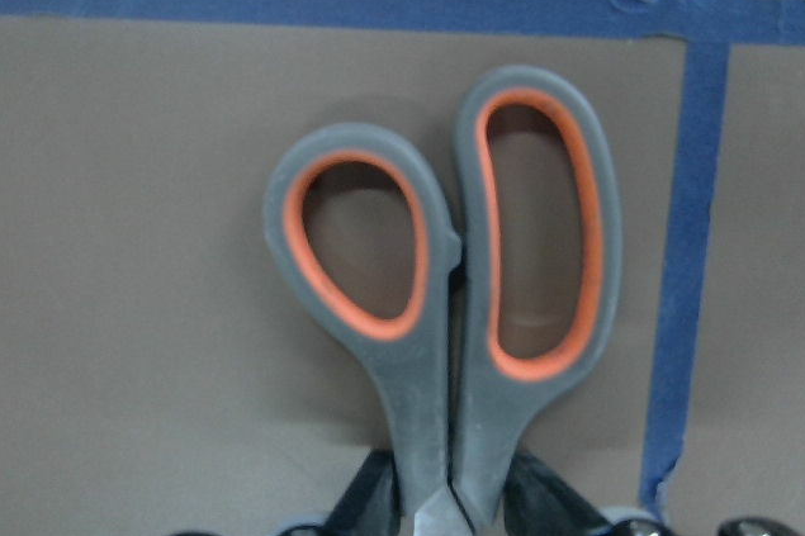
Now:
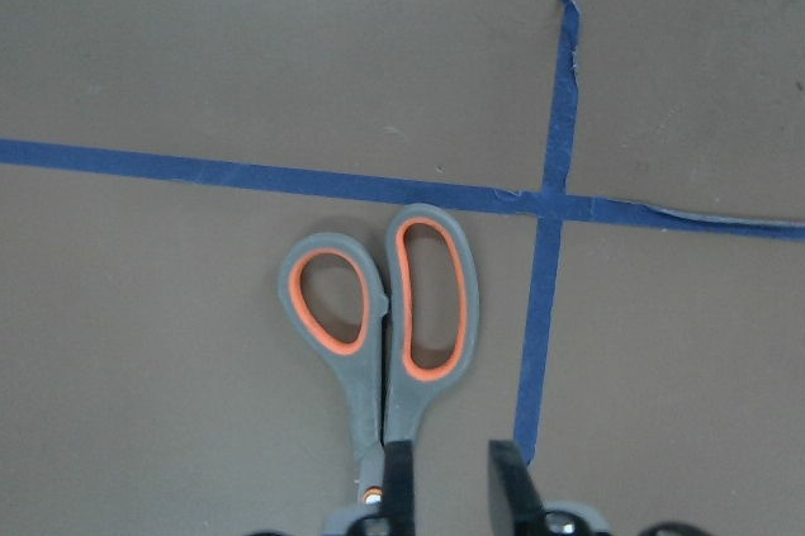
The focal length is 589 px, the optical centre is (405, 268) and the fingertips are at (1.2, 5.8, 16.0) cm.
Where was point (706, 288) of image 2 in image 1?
out of view
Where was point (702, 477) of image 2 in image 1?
out of view
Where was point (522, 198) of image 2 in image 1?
[660, 6]
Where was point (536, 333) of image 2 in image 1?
[685, 250]
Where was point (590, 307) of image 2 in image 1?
[776, 197]
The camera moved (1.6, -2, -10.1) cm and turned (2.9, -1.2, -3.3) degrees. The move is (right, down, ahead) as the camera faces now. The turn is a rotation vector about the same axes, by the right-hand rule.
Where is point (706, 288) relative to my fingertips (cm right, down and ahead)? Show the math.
Match in image 1: out of view, so can't triangulate
Depth ≈ 23.2 cm
Right of the camera = (x - centre x) × depth / focal length = (706 - 405) × 23.2 / 589 = 11.9 cm
Down from the camera = (y - centre y) × depth / focal length = (288 - 268) × 23.2 / 589 = 0.8 cm
Offset = (right, down, depth) - fingertips = (11.9, 0.8, 23.2) - (1.2, 5.8, 16.0) = (10.7, -5.0, 7.2) cm
Would closing now pinch that exact spot? no
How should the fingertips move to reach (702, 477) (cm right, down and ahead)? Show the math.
Match in image 1: out of view, so can't triangulate
Depth ≈ 24.0 cm
Right of the camera = (x - centre x) × depth / focal length = (702 - 405) × 24.0 / 589 = 12.1 cm
Down from the camera = (y - centre y) × depth / focal length = (477 - 268) × 24.0 / 589 = 8.5 cm
Offset = (right, down, depth) - fingertips = (12.1, 8.5, 24.0) - (1.2, 5.8, 16.0) = (10.9, 2.7, 8.0) cm
Would closing now pinch that exact spot? no
